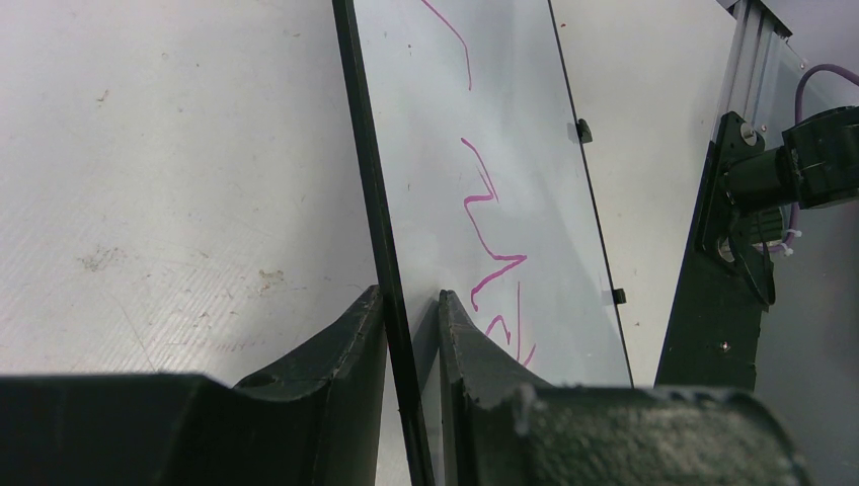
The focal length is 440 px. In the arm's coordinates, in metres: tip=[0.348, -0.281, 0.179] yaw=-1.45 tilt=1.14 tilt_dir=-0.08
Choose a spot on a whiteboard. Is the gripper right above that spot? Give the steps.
Whiteboard: pixel (481, 161)
Spot straight below the gripper: (412, 298)
Gap right in the picture ≈ 0.045 m
Gap up in the picture ≈ 0.070 m
Picture right, in the arm's axes = (cos(yaw), sin(yaw)) = (cos(-1.45), sin(-1.45)) = (0.121, -0.993)
Picture up, in the arm's axes = (-sin(yaw), cos(yaw)) = (0.993, 0.121)
Move = gap right × picture right + gap up × picture up = 0.045 × (0.121, -0.993) + 0.070 × (0.993, 0.121) = (0.075, -0.036) m
Target = tip + move = (0.348, -0.281) + (0.075, -0.036) = (0.423, -0.317) m
Distance to move = √(0.075² + (-0.036)²) = 0.083 m
Lined up (within 0.02 m)? 0.083 ≥ 0.02, so no
